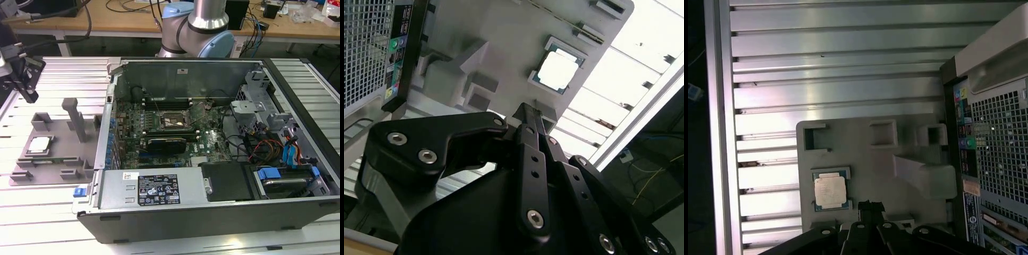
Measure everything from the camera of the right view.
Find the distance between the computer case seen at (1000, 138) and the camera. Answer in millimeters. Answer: Roughly 228 millimeters.
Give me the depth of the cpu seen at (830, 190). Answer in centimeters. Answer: It's 29.5 centimeters away.
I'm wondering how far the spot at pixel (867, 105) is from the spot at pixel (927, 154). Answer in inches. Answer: They're about 4.6 inches apart.
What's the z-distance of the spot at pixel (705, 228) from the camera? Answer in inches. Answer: I'd estimate 42.0 inches.
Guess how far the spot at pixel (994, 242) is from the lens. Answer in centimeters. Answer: Roughly 27.1 centimeters from the viewpoint.
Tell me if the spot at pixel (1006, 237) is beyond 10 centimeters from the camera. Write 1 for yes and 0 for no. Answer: 1
